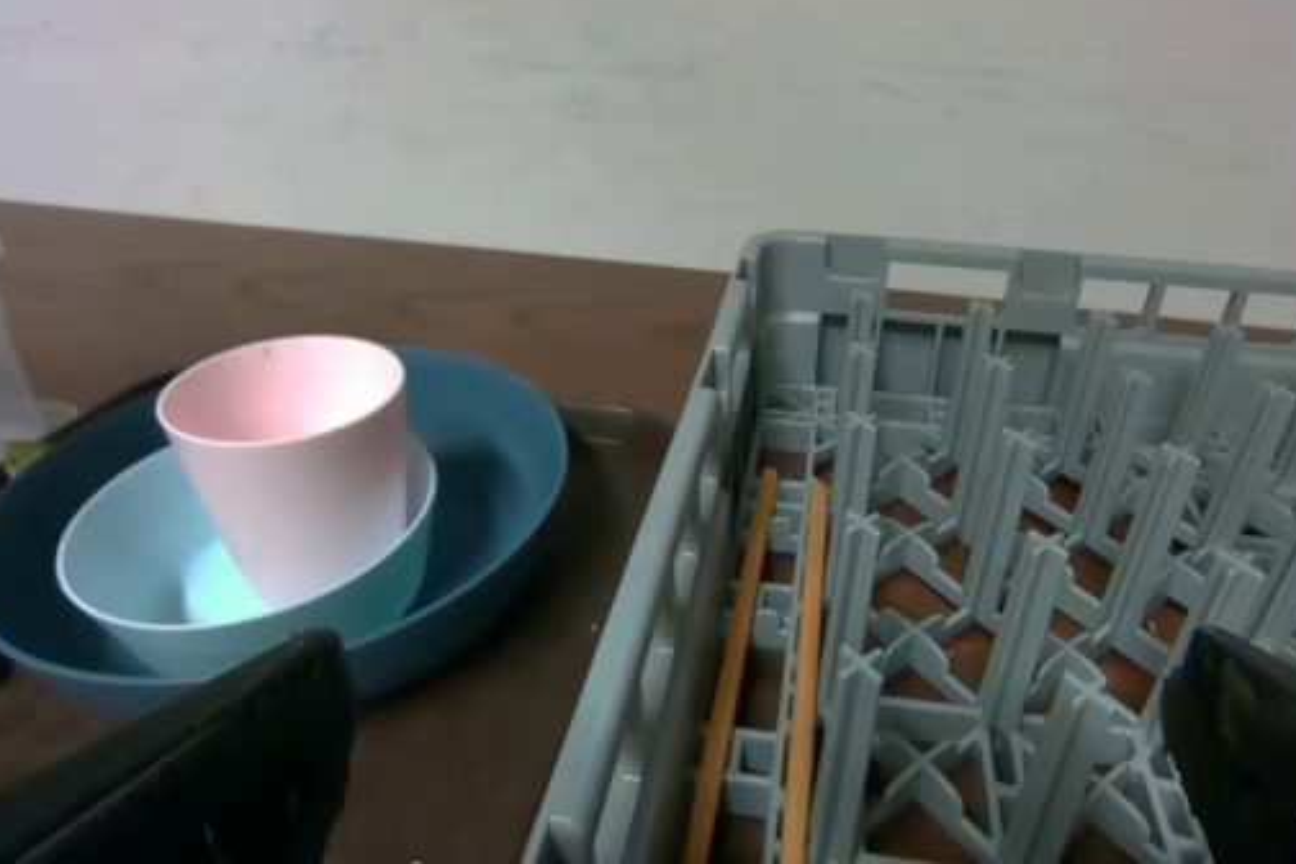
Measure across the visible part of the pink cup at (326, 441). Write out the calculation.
Real size ≈ 7.2 cm
Edge pixels: (207, 504), (405, 401)
Apparent size = √((405 − 207)² + (504 − 401)²) = 223 px
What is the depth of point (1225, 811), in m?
0.09
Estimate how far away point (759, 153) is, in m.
0.57
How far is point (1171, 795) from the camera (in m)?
0.25
